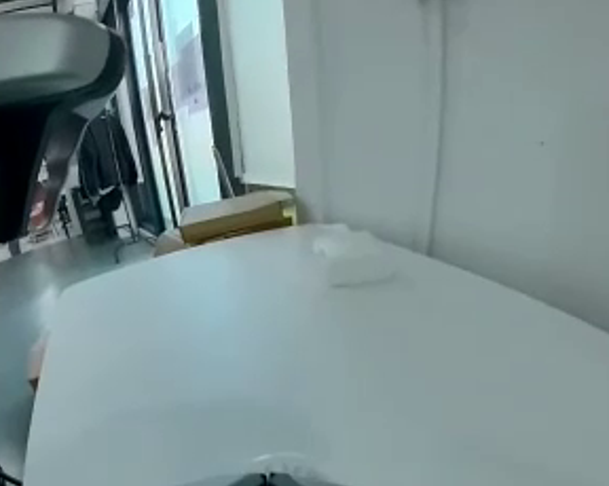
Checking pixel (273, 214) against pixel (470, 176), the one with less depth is pixel (470, 176).
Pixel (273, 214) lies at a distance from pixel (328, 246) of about 354 millimeters.
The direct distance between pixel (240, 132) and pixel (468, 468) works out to 1729 millimeters.
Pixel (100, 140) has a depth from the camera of 2821 millimeters.
